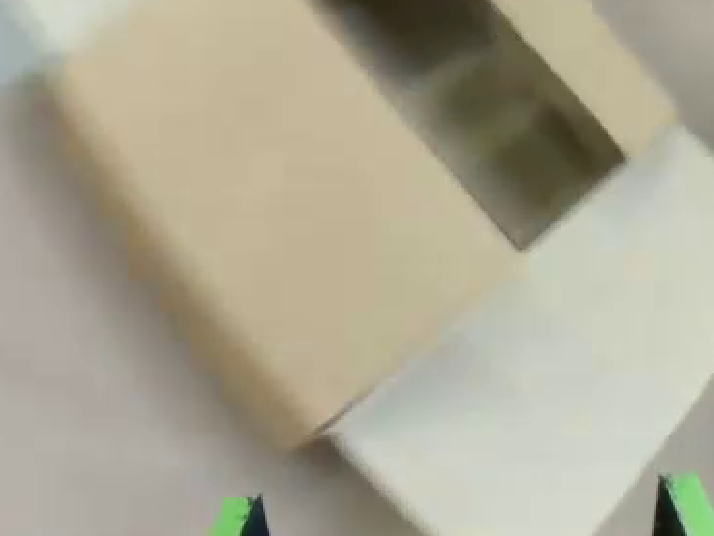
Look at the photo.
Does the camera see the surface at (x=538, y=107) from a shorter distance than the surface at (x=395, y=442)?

No

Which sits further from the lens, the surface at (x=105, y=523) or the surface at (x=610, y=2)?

The surface at (x=610, y=2)

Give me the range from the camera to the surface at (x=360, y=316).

327 mm

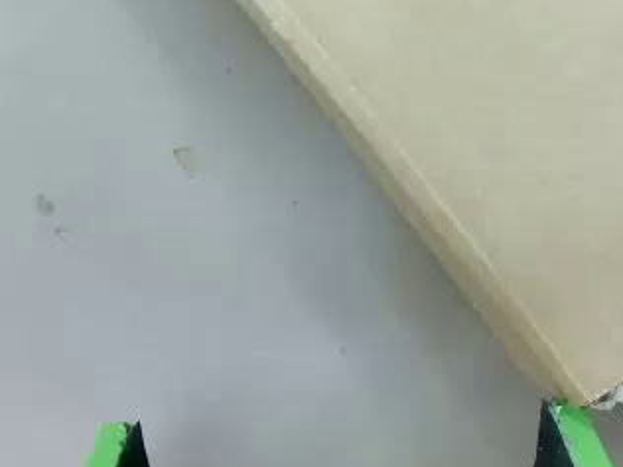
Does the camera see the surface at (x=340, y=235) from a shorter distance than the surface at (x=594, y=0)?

No

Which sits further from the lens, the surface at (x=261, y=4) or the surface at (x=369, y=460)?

The surface at (x=369, y=460)

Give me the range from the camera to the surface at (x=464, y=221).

132 mm

